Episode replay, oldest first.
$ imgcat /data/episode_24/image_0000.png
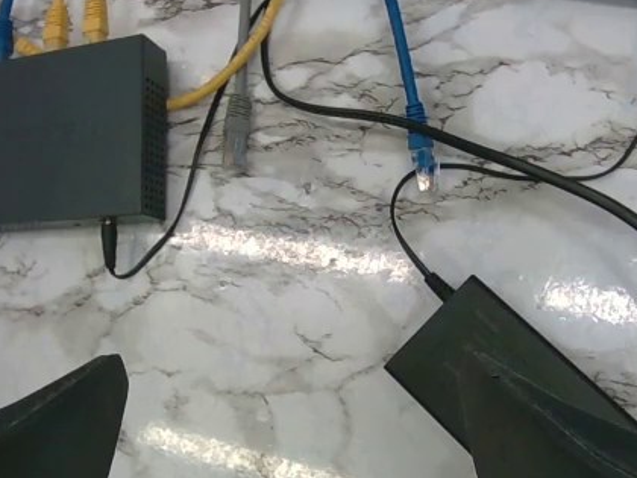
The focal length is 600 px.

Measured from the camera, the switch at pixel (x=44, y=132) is 14 inches away.
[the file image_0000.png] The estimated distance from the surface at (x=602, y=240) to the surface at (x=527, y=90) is 3 inches.
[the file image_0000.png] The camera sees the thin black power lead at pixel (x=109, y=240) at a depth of 13 inches.
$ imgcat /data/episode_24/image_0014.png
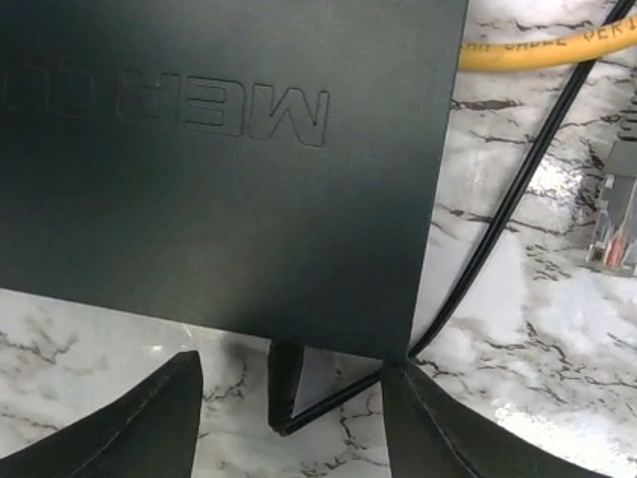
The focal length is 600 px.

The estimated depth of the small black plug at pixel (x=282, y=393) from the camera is 6 inches.
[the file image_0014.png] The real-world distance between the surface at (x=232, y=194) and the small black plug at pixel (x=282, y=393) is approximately 2 inches.
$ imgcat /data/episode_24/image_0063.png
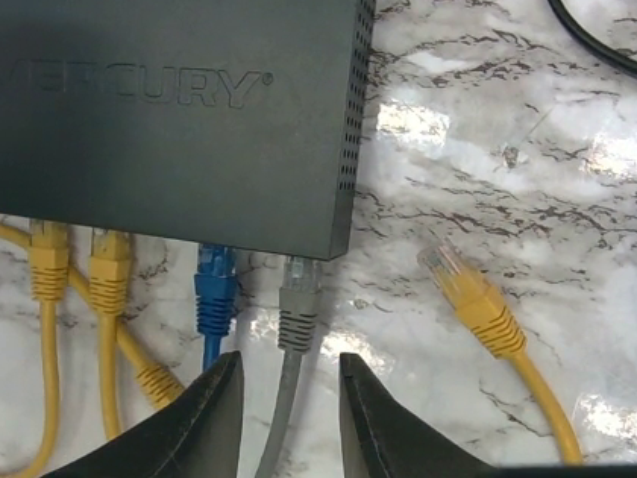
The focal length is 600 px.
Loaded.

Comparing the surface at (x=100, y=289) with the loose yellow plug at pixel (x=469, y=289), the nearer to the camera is the loose yellow plug at pixel (x=469, y=289).
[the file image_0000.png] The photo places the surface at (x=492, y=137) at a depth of 12 inches.
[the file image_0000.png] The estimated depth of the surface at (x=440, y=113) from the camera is 12 inches.
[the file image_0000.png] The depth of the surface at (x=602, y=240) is 11 inches.
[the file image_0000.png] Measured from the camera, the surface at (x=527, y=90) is 12 inches away.
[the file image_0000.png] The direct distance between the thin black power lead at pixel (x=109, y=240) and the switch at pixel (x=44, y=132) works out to 3 inches.
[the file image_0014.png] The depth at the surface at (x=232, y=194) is 5 inches.
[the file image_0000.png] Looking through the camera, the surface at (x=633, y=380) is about 10 inches away.
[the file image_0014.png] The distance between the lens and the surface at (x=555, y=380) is 6 inches.
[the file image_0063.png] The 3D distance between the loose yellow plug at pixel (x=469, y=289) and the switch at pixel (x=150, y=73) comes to 5 inches.
